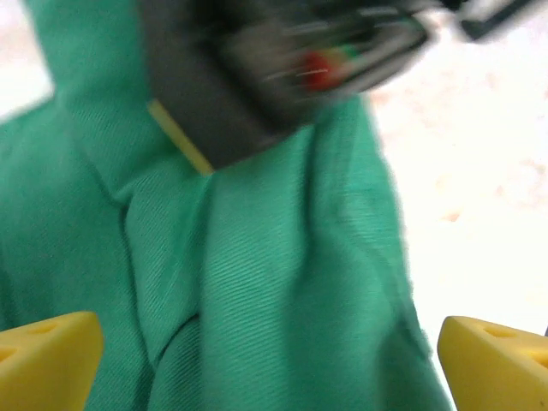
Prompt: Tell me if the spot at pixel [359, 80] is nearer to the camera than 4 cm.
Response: no

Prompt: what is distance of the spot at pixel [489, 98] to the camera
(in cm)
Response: 22.0

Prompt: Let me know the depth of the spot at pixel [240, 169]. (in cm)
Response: 12.8

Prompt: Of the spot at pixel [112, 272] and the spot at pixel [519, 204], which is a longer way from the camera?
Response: spot at pixel [519, 204]

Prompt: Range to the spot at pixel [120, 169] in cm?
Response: 15.4

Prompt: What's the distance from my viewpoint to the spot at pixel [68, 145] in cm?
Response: 17.0

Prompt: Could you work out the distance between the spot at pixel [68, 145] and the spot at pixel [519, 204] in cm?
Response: 25.5

